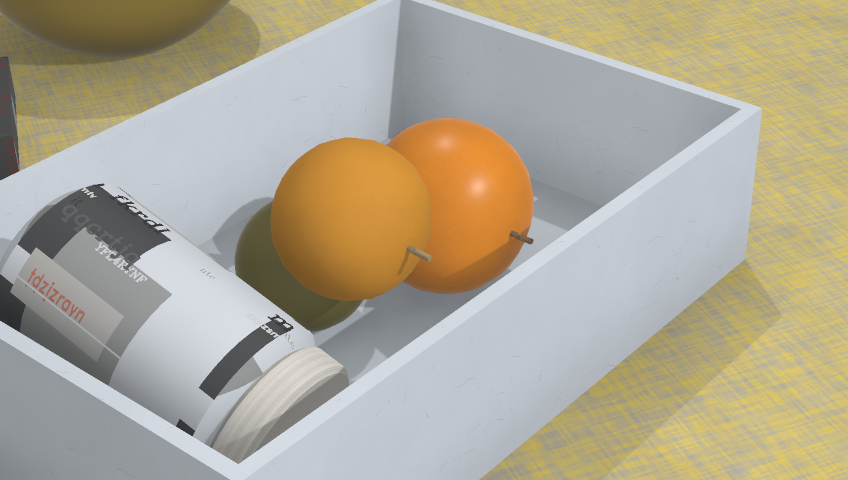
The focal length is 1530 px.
Camera-wise, the surface at [3, 38] or the surface at [509, 375], which is closer? Reply in plain English. For the surface at [3, 38] versus the surface at [509, 375], closer to the camera is the surface at [509, 375].
Camera-wise, the surface at [333, 346] or the jar at pixel [162, 322], which is closer? Reply in plain English. For the surface at [333, 346] versus the jar at pixel [162, 322], closer to the camera is the jar at pixel [162, 322].
Camera-wise, the surface at [338, 7] or the surface at [80, 322], which is closer? Reply in plain English. For the surface at [338, 7] versus the surface at [80, 322], closer to the camera is the surface at [80, 322].
At what distance from the camera does the surface at [146, 395] appear? Reply in plain English. In this image, the depth of the surface at [146, 395] is roughly 50.9 centimetres.
Depth estimate for the surface at [377, 428], please. Reply in plain English. The camera is separated from the surface at [377, 428] by 49.1 centimetres.
Roughly how far is the surface at [333, 346] from the jar at pixel [162, 322] in the actual scene? Reply in plain English. The straight-line distance between the surface at [333, 346] and the jar at pixel [162, 322] is 12.2 centimetres.
how far apart the surface at [146, 395] and the surface at [3, 38]
Reply in plain English. The Euclidean distance from the surface at [146, 395] to the surface at [3, 38] measures 43.8 centimetres.
